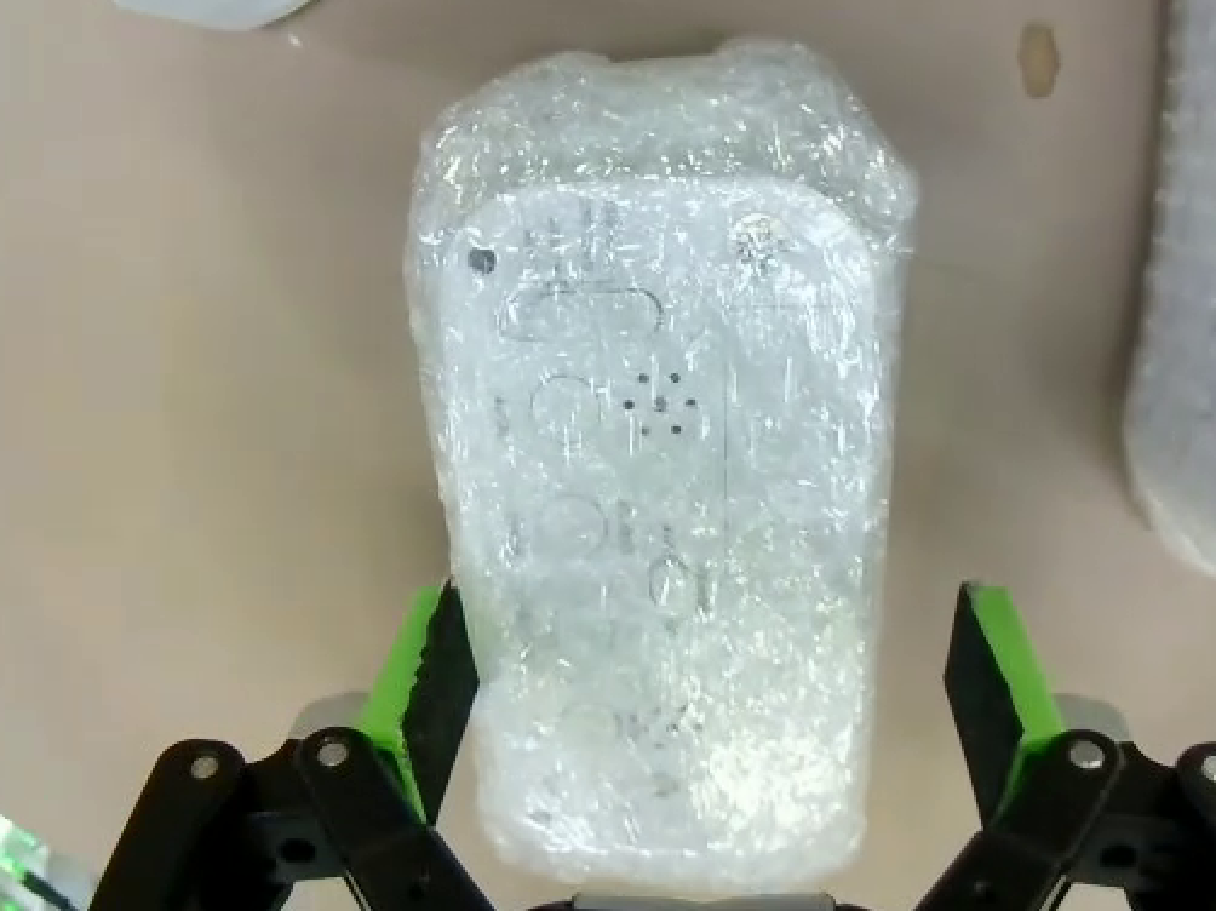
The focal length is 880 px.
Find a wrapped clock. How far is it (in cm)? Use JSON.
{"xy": [660, 483], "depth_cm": 14.0}
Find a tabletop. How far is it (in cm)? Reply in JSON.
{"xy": [134, 362], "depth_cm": 19.3}
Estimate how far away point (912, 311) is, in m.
0.18
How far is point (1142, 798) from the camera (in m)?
0.08
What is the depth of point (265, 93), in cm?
17.6
